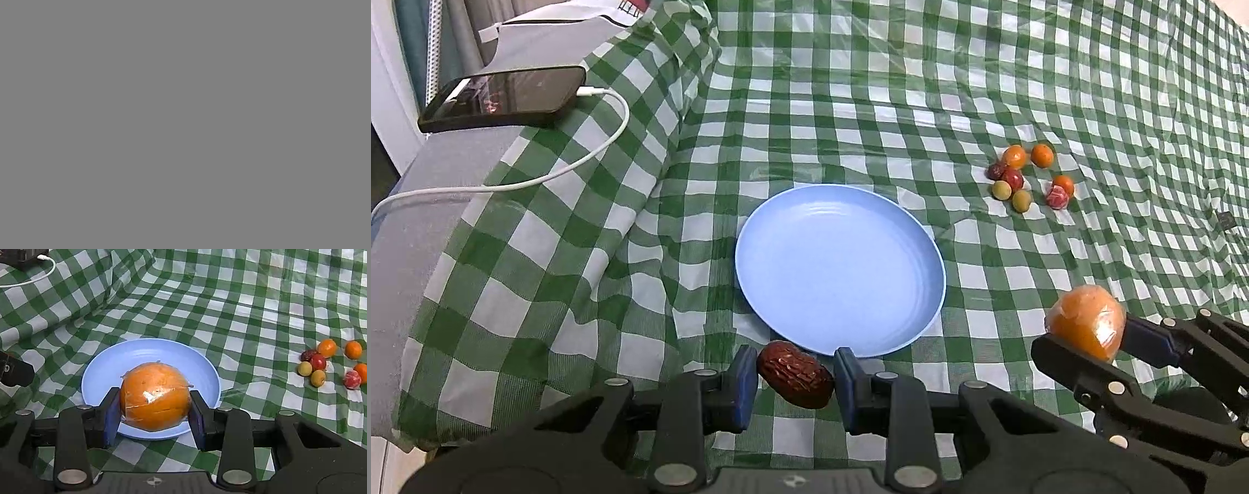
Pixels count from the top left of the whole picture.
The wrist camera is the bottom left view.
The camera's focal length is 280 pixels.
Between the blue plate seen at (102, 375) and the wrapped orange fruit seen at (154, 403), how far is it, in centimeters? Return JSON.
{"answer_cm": 30.3}
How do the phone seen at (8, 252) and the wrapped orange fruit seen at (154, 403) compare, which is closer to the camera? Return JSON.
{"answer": "wrapped orange fruit"}
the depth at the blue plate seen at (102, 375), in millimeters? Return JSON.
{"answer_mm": 414}
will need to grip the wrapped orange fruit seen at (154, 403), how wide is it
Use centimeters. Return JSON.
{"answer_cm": 3.3}
